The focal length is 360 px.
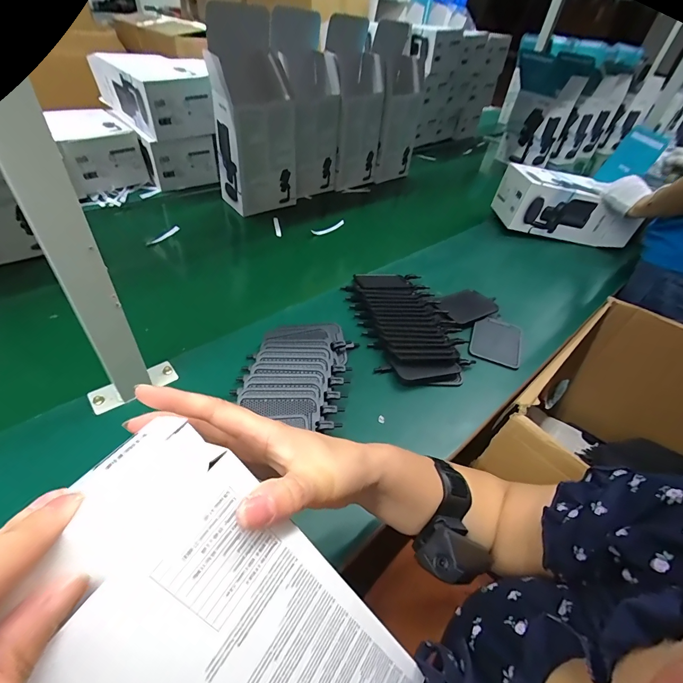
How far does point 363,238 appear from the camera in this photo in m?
1.187

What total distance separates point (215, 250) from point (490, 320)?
2.302 feet

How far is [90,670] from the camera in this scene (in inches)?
5.08

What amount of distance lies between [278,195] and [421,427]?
66.6cm

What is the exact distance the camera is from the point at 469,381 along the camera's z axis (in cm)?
52.8

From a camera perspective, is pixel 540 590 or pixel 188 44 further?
pixel 188 44

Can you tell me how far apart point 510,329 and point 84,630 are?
2.069 ft

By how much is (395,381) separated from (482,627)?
30.6 cm

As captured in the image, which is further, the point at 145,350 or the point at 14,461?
the point at 145,350

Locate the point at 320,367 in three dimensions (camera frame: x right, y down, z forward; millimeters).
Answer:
(-29, 35, 487)

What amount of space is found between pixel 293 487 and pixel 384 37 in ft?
4.001

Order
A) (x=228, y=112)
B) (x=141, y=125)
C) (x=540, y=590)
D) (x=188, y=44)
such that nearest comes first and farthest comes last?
(x=540, y=590) → (x=228, y=112) → (x=141, y=125) → (x=188, y=44)

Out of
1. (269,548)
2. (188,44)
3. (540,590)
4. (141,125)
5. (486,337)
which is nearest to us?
(269,548)

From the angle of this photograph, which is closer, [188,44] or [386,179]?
[386,179]

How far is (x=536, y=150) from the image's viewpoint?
126.3 cm

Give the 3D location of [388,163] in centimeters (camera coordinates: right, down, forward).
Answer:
(14.2, -53.4, 107.8)

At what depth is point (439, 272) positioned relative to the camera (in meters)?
0.784

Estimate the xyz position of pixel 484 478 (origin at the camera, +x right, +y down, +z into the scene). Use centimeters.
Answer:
(13.9, 13.2, 34.7)

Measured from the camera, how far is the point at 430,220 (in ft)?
4.104

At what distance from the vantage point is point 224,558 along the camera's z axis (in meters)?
0.164

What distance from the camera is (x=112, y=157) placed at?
2.699 ft

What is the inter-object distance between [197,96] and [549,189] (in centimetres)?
82.4

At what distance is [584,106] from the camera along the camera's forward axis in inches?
48.50
